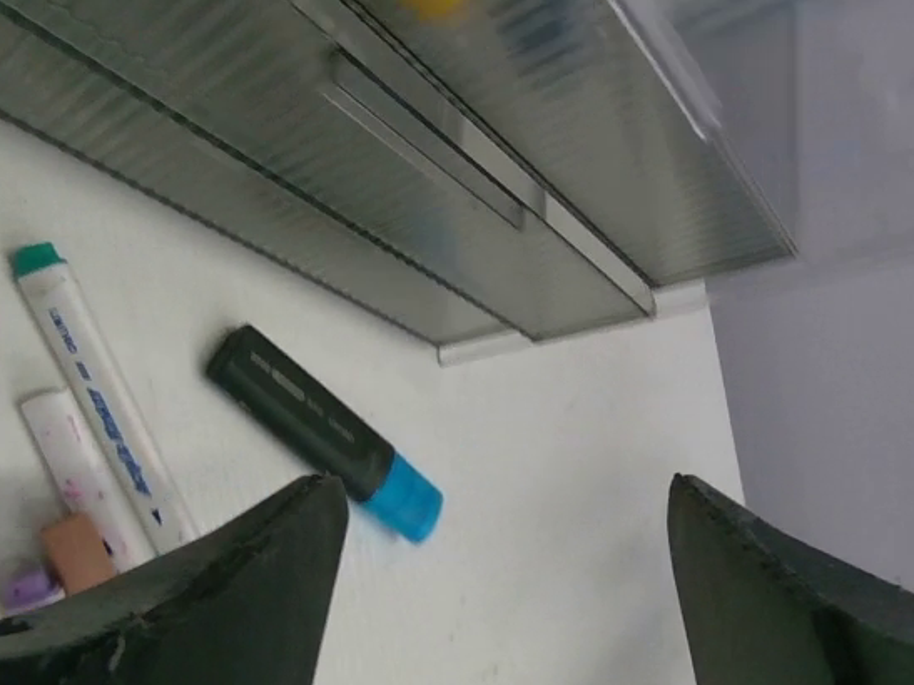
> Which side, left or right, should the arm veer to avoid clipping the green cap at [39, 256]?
Right.
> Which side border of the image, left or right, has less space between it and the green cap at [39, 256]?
Left.
